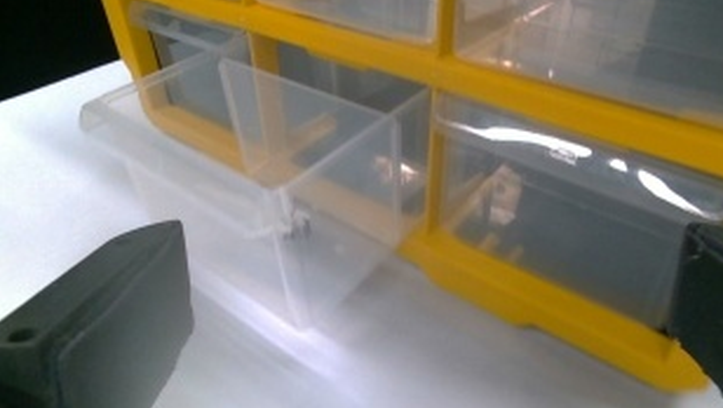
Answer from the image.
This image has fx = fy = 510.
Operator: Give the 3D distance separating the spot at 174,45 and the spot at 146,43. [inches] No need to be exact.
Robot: 1
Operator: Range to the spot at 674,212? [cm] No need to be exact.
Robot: 17
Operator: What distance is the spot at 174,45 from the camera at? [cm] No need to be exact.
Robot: 35
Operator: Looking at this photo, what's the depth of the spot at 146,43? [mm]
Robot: 361
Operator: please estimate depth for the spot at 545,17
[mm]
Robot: 181
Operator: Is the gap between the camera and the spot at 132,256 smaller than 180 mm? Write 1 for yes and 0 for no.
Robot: 1
